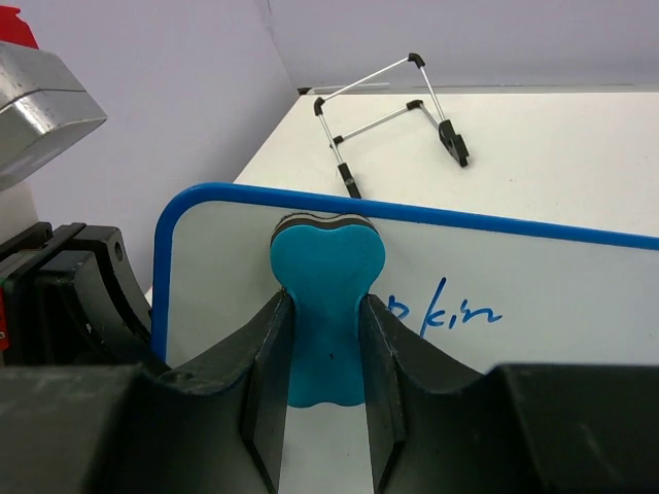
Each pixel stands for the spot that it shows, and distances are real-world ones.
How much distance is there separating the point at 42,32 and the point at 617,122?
0.700 metres

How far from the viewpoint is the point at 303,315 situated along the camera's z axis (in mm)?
136

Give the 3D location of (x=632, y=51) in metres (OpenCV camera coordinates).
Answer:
(0.383, -0.243, 0.503)

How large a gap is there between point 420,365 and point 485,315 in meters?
0.094

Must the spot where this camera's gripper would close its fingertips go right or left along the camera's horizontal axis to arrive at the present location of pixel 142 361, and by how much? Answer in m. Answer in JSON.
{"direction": "left", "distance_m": 0.064}

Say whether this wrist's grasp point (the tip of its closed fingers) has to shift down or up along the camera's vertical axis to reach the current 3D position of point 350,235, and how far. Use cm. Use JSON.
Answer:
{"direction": "up", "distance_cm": 2.2}

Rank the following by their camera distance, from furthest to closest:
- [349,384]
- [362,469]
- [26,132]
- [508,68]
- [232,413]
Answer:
[508,68] → [362,469] → [349,384] → [26,132] → [232,413]

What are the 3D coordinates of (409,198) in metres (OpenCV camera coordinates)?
(0.105, -0.061, 0.522)

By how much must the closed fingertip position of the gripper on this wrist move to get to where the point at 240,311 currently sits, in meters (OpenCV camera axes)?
(-0.030, 0.007, 0.007)

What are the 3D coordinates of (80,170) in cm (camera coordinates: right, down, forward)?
(-34.3, -10.5, 55.8)

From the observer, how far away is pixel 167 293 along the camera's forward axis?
0.495ft

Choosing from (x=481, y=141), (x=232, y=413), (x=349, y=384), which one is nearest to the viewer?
(x=232, y=413)

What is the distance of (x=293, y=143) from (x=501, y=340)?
23.39 inches

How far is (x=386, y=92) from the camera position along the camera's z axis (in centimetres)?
70.9

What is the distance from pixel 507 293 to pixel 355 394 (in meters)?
0.073

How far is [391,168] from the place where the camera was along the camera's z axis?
57.0cm

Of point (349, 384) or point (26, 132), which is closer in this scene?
point (26, 132)

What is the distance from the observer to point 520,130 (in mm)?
523

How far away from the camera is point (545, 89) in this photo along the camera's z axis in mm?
566

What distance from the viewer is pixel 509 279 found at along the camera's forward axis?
0.162 meters

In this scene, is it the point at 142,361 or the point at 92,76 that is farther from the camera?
the point at 92,76

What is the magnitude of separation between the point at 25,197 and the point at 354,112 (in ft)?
1.996

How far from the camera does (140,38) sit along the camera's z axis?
1.916 ft

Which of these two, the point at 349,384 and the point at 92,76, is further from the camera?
the point at 92,76

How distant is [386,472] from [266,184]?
609mm

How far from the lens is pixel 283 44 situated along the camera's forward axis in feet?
2.544

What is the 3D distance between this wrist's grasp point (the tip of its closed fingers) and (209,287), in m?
0.041
